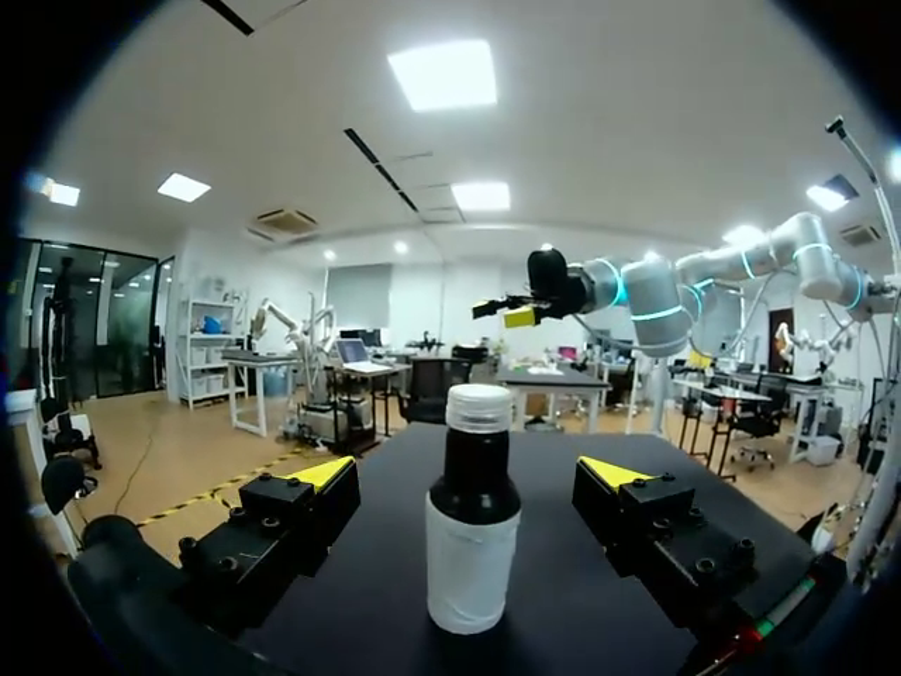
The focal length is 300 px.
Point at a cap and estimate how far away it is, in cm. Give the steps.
Position in the image: (479, 407)
Edges: (447, 406), (511, 411)
Size in the image = √((511 − 447)² + (411 − 406)²) = 64 px
True size ≈ 3.5 cm
Distance = focal length × true size / size in the image = 300 × 3.5 / 64 = 16.4 cm
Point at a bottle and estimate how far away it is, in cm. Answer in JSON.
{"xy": [473, 562], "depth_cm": 14.0}
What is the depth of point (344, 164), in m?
1.93
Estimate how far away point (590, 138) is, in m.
1.54
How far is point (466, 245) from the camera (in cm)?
364.2
